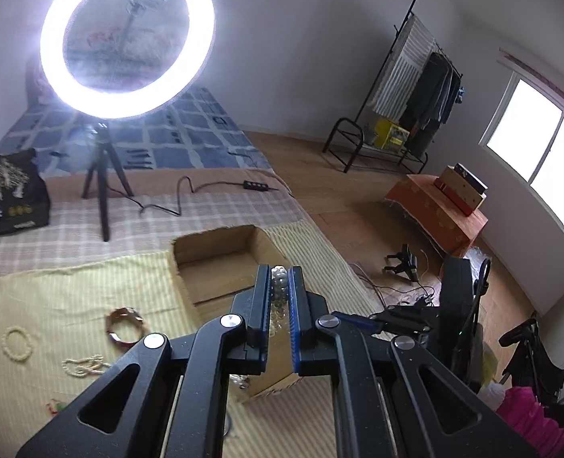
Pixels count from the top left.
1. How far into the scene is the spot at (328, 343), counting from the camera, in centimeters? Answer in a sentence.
The range from the camera to the spot at (328, 343) is 7.3cm.
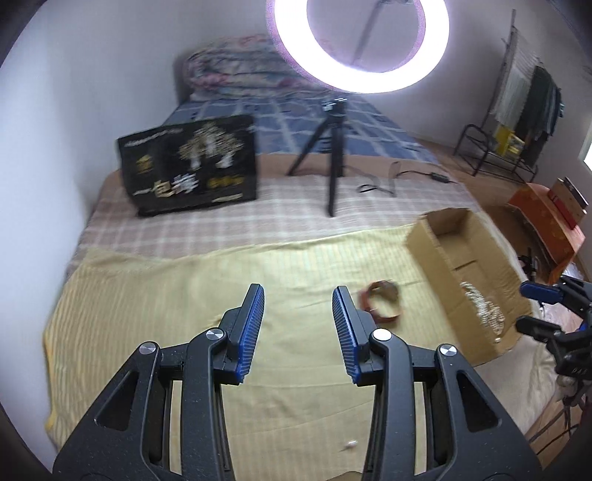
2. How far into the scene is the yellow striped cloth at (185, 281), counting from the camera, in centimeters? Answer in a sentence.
The range from the camera to the yellow striped cloth at (185, 281) is 27.3cm.
